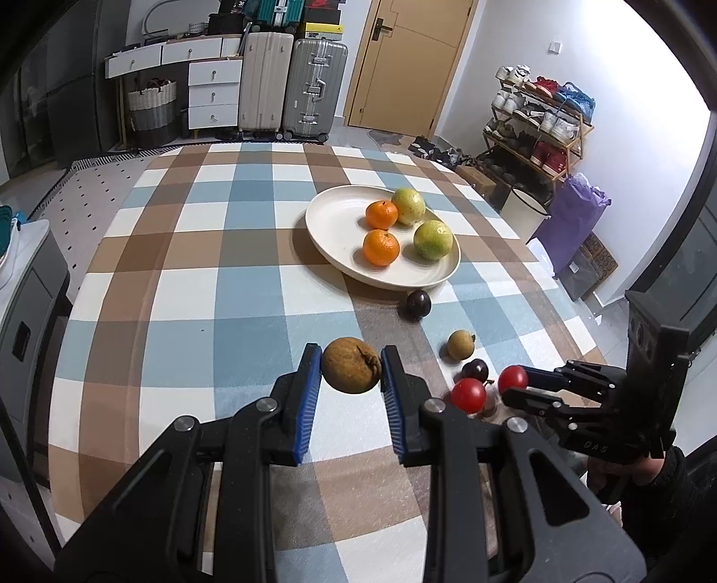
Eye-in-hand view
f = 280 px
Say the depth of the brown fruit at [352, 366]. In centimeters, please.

Roughly 11.1 centimeters from the viewpoint.

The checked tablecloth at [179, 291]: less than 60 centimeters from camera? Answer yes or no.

Yes.

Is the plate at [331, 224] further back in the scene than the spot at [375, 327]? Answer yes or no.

Yes.

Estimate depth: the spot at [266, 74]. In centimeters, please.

Roughly 127.9 centimeters.

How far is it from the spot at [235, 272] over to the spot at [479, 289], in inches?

11.6 inches or so.

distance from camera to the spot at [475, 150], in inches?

It's about 78.3 inches away.

